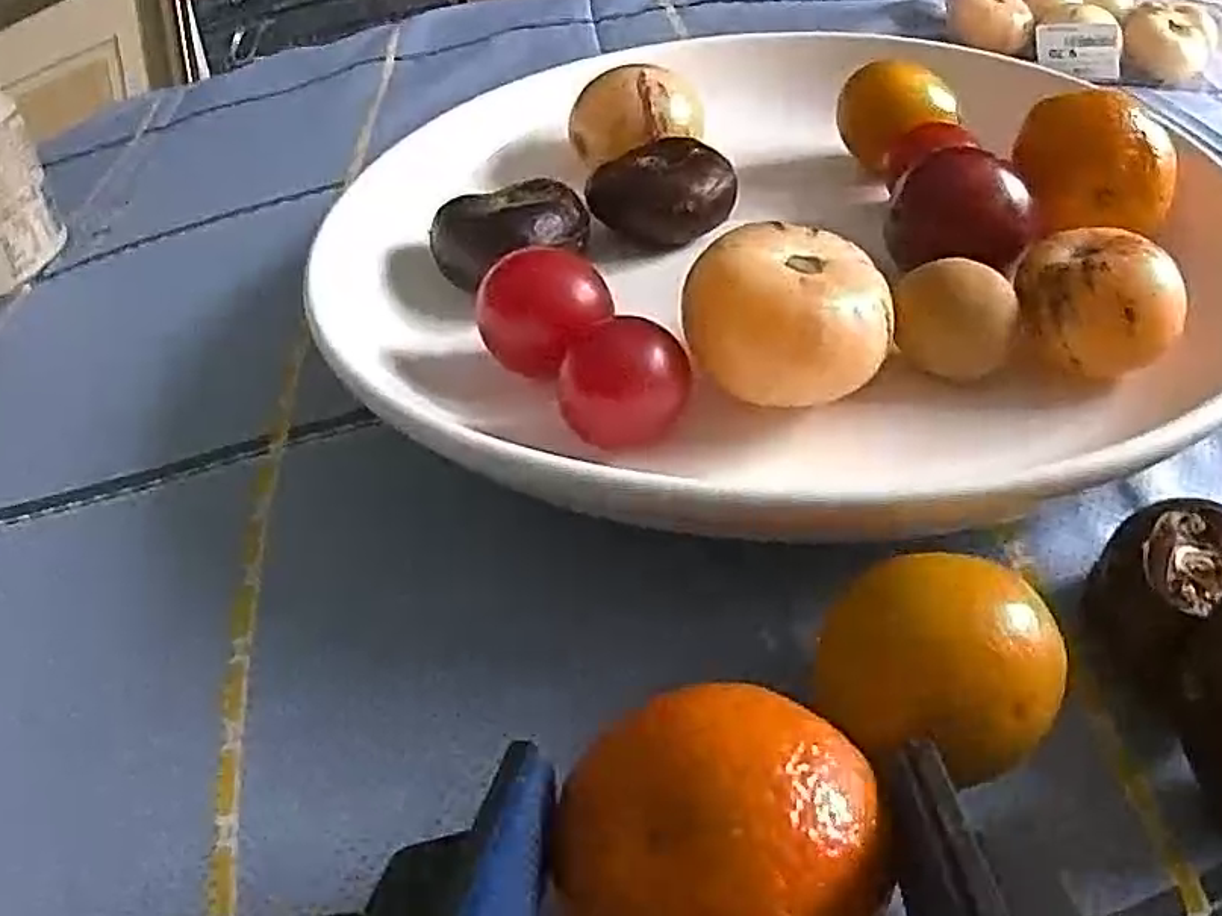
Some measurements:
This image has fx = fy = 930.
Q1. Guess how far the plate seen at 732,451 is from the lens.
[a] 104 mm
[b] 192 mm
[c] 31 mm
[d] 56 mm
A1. [b] 192 mm

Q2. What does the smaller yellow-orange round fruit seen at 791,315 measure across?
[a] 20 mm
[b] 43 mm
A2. [b] 43 mm

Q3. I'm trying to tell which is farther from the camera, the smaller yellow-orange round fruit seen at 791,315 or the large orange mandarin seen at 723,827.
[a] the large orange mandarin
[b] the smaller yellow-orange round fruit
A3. [b] the smaller yellow-orange round fruit

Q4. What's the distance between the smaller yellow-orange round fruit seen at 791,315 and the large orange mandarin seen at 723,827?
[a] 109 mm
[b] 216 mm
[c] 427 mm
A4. [a] 109 mm

